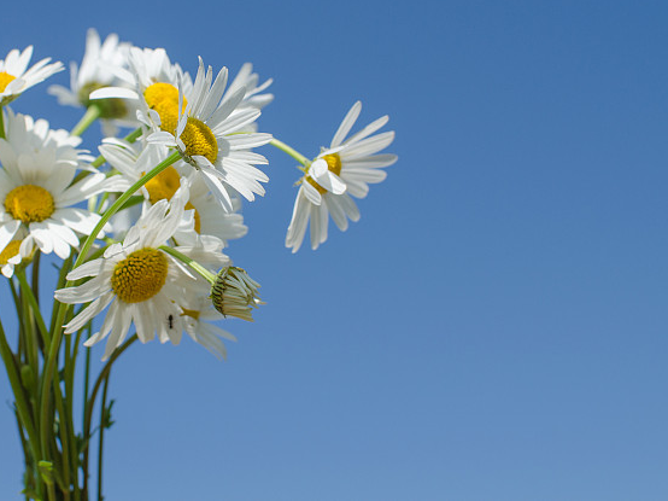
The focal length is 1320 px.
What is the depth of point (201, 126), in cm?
38.9
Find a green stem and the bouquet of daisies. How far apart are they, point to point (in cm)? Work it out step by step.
Green stem: at (68, 308), depth: about 40.9 cm
Bouquet of daisies: at (88, 223), depth: about 41.1 cm
Difference in the image plane: about 2.7 cm
Depth difference = 41.1 - 40.9 = 0.2 cm
Straight-line distance = sqrt(difference in the image plane^2 + depth difference^2) = sqrt(2.7^2 + 0.2^2) = 2.7 cm
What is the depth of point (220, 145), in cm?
39.3
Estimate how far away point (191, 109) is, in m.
0.39
